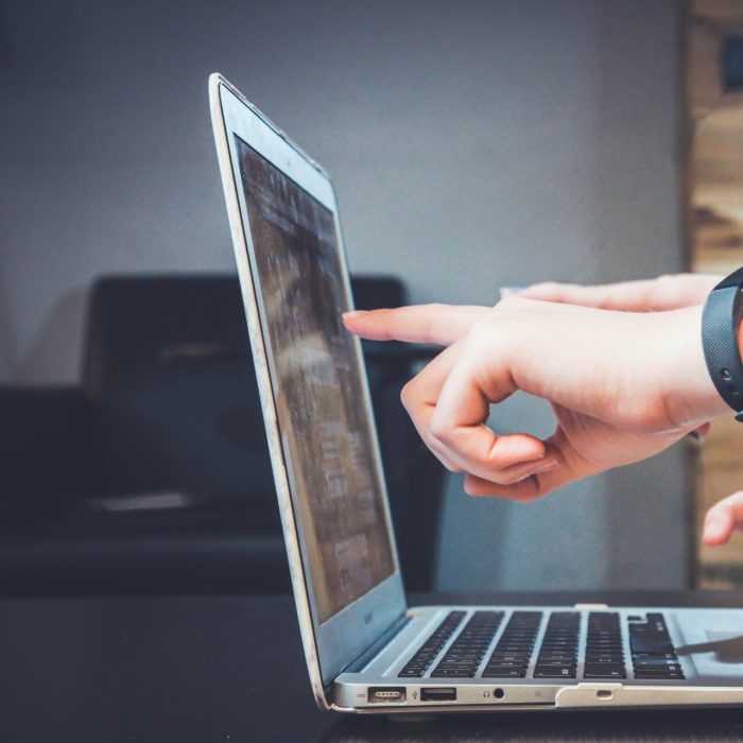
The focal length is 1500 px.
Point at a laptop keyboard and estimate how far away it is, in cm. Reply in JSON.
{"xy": [549, 651], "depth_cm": 55.3}
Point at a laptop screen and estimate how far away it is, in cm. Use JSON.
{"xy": [316, 387], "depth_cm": 60.8}
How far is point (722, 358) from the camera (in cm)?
49.5
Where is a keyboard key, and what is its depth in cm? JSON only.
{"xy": [504, 672], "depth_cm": 51.5}
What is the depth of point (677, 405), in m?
0.508
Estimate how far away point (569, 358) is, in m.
0.510
